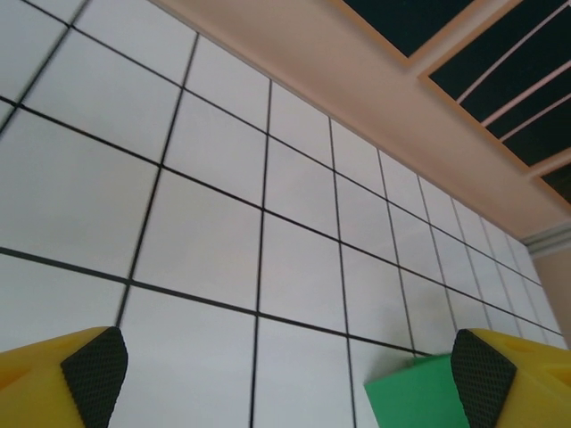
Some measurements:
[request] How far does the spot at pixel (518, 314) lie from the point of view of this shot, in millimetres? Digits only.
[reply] 594
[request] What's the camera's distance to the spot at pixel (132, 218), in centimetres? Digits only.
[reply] 25.1
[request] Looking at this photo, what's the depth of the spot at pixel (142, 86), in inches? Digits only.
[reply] 12.2
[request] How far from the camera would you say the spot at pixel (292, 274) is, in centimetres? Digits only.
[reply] 31.9
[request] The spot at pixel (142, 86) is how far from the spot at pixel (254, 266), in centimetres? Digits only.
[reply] 18.7
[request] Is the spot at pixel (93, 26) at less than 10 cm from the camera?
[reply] No.
